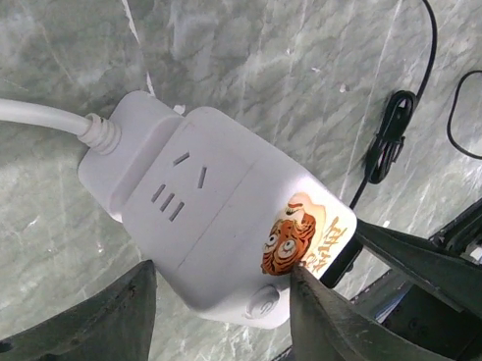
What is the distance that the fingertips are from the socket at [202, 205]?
2.9 centimetres
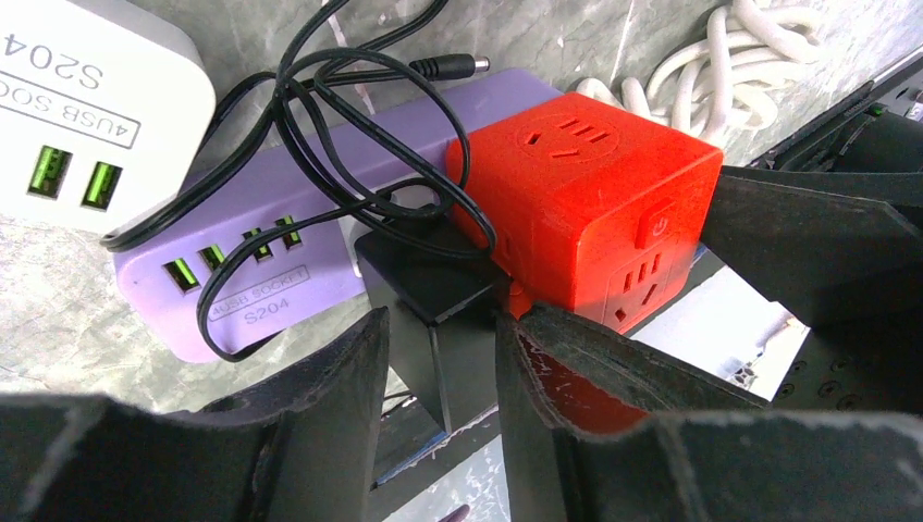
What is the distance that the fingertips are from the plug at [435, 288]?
1.7 centimetres
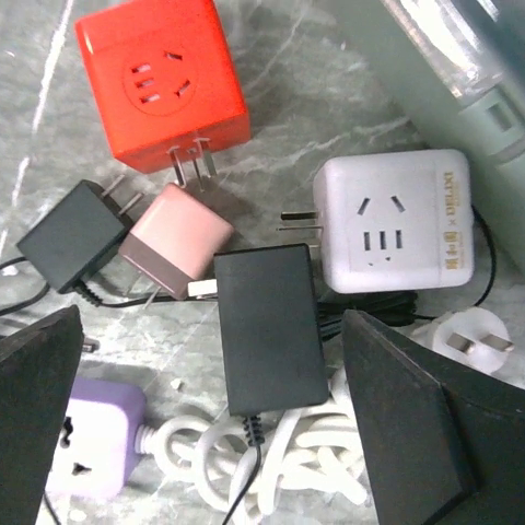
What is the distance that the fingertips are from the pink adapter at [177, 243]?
8.5 centimetres
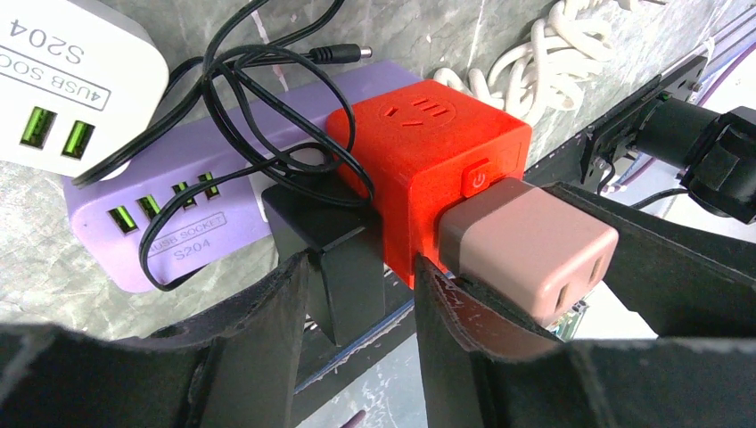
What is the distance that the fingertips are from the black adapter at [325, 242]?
2.1 centimetres
